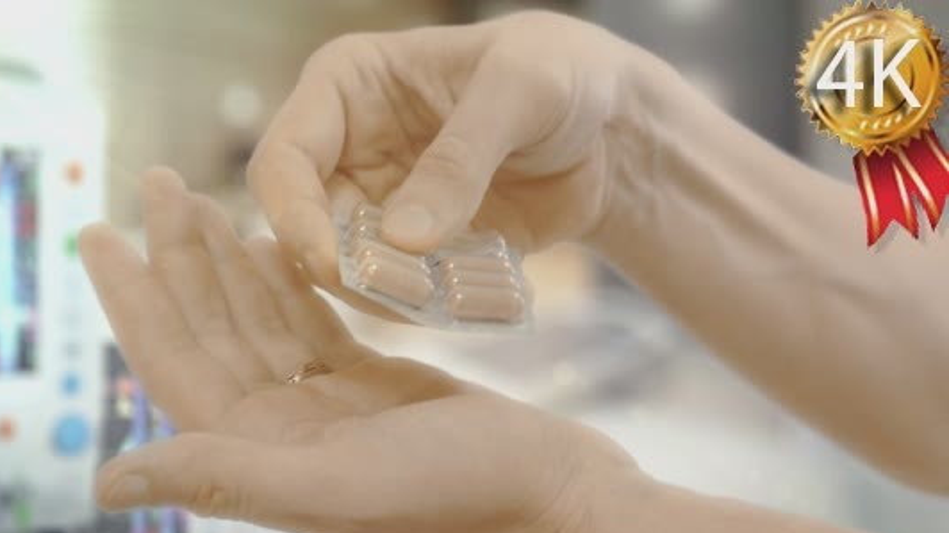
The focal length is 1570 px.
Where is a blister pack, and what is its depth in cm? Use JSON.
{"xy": [436, 277], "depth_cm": 47.5}
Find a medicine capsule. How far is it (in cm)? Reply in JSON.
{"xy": [486, 303], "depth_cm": 47.2}
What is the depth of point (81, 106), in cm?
62.0
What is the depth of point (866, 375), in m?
0.582
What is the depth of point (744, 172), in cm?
58.8
